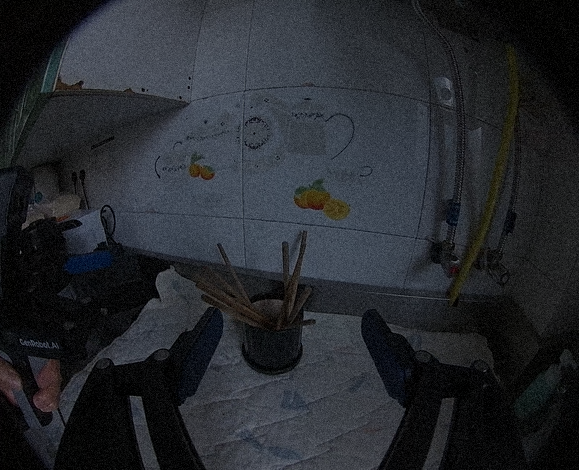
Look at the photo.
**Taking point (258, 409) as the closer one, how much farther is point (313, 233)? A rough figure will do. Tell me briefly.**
Estimated 13 centimetres.

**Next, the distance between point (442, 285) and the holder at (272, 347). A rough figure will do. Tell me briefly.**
About 36 centimetres.

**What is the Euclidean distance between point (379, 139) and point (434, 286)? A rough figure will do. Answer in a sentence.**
It comes to 31 centimetres.

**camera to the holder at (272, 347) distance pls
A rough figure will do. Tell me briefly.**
Close to 32 centimetres.

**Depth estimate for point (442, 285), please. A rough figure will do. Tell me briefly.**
Somewhere near 38 centimetres.

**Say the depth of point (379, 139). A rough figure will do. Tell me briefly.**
Somewhere near 31 centimetres.

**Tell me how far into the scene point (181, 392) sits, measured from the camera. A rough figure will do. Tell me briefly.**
Around 6 centimetres.

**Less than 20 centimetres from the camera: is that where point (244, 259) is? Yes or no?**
No

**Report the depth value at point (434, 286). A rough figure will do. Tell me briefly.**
39 centimetres from the camera.

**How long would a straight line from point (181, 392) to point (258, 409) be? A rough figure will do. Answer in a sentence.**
They're about 29 centimetres apart.

